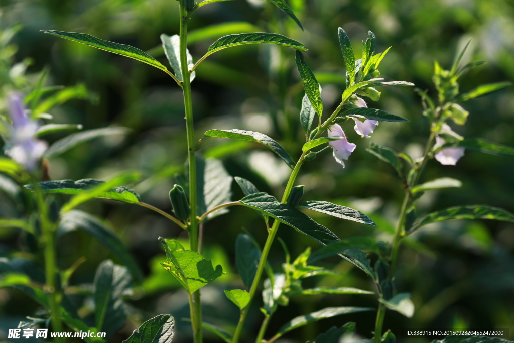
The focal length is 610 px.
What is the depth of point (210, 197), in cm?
44.6
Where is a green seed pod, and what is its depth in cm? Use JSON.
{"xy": [179, 202], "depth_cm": 37.5}
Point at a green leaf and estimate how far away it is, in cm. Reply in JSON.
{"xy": [109, 47], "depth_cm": 35.2}
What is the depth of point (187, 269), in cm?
35.6
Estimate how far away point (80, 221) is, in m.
0.489
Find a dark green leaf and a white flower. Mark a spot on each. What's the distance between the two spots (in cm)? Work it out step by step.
Dark green leaf: at (253, 138), depth ≈ 35.5 cm
White flower: at (340, 144), depth ≈ 38.0 cm
Difference across the image ≈ 5.4 cm
Depth difference = 38.0 - 35.5 = 2.5 cm
Straight-line distance = √(difference across the image² + depth difference²) = √(5.4² + 2.5²) = 6.0 cm
